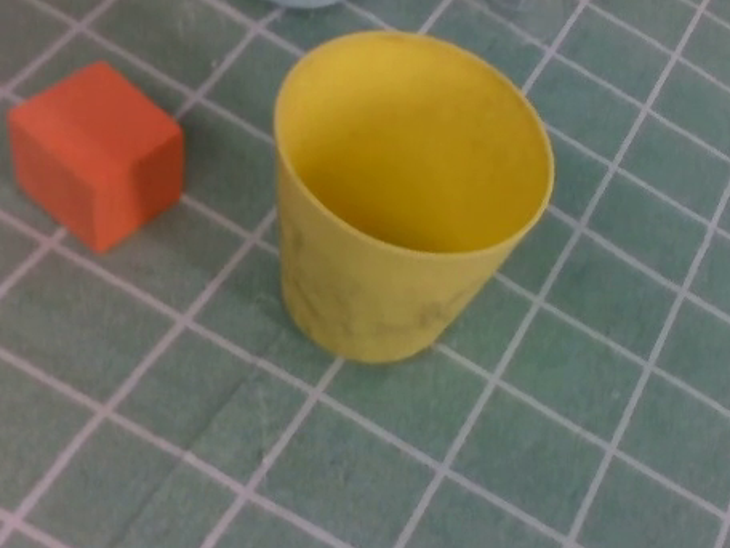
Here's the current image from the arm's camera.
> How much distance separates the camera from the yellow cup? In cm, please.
The yellow cup has a depth from the camera of 34.2 cm.
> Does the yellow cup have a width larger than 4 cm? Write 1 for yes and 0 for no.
1
